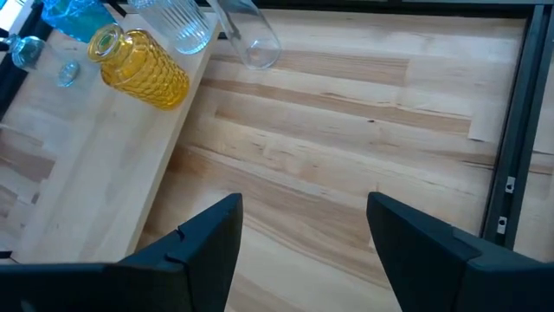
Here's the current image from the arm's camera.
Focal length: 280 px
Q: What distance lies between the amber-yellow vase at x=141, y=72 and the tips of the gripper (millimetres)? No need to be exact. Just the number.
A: 272
